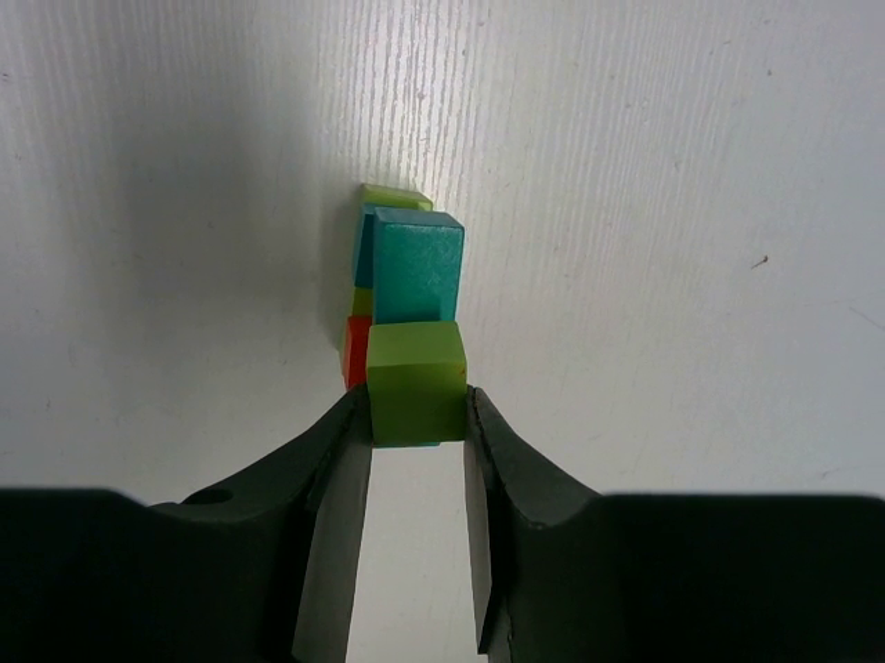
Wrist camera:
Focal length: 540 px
(1) Is the lime-green bottom block near <416, 362> too wide to fit in a gripper that opens to 0.04 meters? Write 1 for yes and 0 for no.
Solution: 0
(2) To get to the teal cube near <419, 245>, does the lime-green bottom block near <416, 362> need to travel up or down in the frame?
Solution: up
